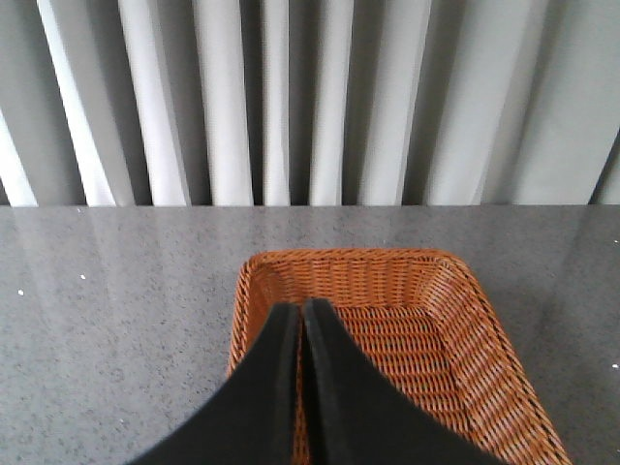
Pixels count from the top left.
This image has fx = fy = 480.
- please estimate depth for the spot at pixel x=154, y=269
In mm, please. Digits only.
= 588
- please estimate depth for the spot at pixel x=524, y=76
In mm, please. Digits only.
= 644
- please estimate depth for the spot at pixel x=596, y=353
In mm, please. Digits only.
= 503
